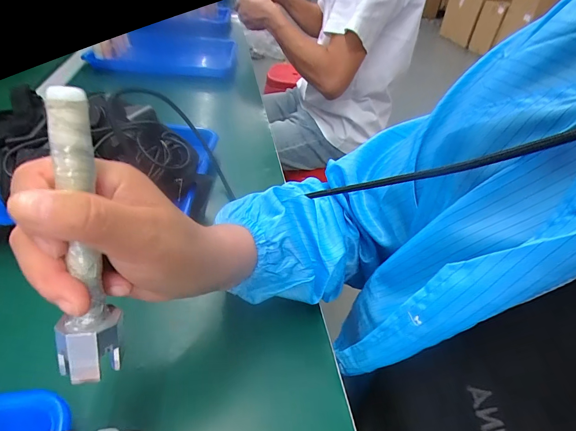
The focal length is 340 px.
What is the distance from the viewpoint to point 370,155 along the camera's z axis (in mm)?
329

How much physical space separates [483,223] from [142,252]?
18.8 cm

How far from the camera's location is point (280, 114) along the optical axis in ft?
3.910

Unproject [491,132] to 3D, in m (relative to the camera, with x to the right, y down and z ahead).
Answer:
(0.114, -0.047, 0.191)

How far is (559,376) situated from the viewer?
0.147 metres

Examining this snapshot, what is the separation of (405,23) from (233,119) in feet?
1.557

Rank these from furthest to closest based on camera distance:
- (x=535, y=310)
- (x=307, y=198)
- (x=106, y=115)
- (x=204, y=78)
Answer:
(x=204, y=78)
(x=106, y=115)
(x=307, y=198)
(x=535, y=310)

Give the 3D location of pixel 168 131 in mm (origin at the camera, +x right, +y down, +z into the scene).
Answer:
(-157, -110, 447)

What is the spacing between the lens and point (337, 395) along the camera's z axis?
0.922ft

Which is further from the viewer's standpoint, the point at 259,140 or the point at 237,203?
the point at 259,140

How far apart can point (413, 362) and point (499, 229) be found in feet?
0.319

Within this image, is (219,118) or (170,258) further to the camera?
(219,118)

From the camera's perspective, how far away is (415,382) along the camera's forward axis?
212 mm

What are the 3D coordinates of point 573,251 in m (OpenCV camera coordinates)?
(0.119, 0.015, 0.142)

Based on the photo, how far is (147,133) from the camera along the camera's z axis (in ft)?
1.307

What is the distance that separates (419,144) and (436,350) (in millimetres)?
144

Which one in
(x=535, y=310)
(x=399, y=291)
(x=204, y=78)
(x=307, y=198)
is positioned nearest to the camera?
(x=535, y=310)

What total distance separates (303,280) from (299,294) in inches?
0.93

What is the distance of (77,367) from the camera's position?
178 mm

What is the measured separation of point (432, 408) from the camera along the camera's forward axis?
0.199 meters

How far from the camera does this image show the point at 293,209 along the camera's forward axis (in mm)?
299

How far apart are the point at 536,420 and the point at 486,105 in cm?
16.1

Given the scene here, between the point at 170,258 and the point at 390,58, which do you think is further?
the point at 390,58
